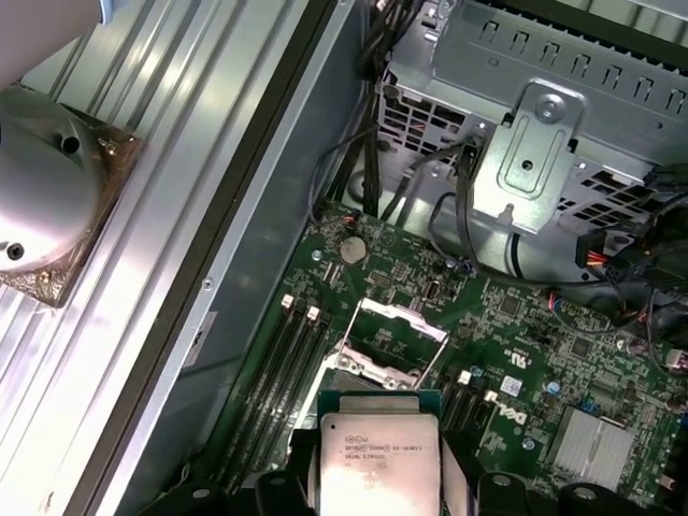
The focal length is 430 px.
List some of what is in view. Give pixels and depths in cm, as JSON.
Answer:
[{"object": "cover", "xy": [401, 312], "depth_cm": 27.6}, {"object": "silver drive cage", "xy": [539, 141], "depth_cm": 24.2}]

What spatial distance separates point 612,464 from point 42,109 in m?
0.488

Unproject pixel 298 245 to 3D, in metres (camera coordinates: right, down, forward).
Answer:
(-0.035, -0.014, 0.325)

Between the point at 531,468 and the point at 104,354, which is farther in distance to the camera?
the point at 104,354

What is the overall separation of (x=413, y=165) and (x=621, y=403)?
0.763 feet

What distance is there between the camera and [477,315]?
0.314 meters

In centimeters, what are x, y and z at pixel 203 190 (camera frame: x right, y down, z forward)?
(-11.8, -6.1, 35.6)

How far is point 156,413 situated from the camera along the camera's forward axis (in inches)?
6.63

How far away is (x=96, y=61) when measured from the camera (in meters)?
0.375

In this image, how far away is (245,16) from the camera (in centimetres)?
37.1

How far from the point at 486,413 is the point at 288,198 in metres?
0.193

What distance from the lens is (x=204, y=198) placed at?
1.165 feet

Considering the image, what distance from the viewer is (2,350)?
0.353 metres

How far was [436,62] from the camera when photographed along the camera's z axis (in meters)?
0.252

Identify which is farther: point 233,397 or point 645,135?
point 233,397

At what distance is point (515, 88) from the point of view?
247 mm

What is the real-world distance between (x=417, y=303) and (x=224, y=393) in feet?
0.511

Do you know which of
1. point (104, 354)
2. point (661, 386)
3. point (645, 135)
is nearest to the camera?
point (645, 135)
